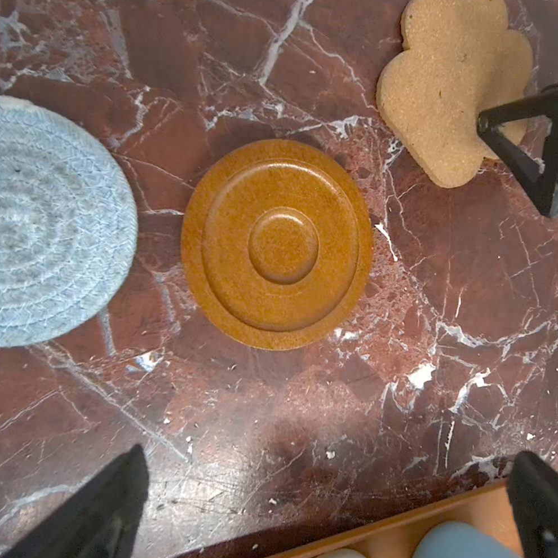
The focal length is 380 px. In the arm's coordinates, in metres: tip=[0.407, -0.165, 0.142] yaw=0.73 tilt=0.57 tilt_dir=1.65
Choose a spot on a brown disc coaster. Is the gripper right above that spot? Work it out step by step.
Brown disc coaster: at (275, 245)
Going straight down, the gripper lands at: (239, 347)
Gap right in the image ≈ 0.020 m
Gap up in the image ≈ 0.055 m
Image right, in the arm's axes = (cos(yaw), sin(yaw)) = (cos(0.73), sin(0.73)) = (0.745, 0.667)
Image up, in the arm's axes = (-sin(yaw), cos(yaw)) = (-0.667, 0.745)
Move = gap right × image right + gap up × image up = 0.020 × (0.745, 0.667) + 0.055 × (-0.667, 0.745) = (-0.022, 0.054) m
New position = tip + move = (0.407, -0.165) + (-0.022, 0.054) = (0.385, -0.111) m
Length of the move = √((-0.022)² + 0.054²) = 0.058 m
Lined up (within 0.02 m)? 0.058 ≥ 0.02, so no
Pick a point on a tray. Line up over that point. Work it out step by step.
Tray: at (373, 540)
Going straight down, the gripper lands at: (239, 347)
Gap right in the image ≈ 0.086 m
Gap up in the image ≈ -0.127 m
Image right, in the arm's axes = (cos(yaw), sin(yaw)) = (cos(0.73), sin(0.73)) = (0.745, 0.667)
Image up, in the arm's axes = (-sin(yaw), cos(yaw)) = (-0.667, 0.745)
Move = gap right × image right + gap up × image up = 0.086 × (0.745, 0.667) + (-0.127) × (-0.667, 0.745) = (0.149, -0.037) m
New position = tip + move = (0.407, -0.165) + (0.149, -0.037) = (0.556, -0.202) m
Length of the move = √(0.149² + (-0.037)²) = 0.154 m
Lined up already (within 0.02 m)? 0.154 ≥ 0.02, so no
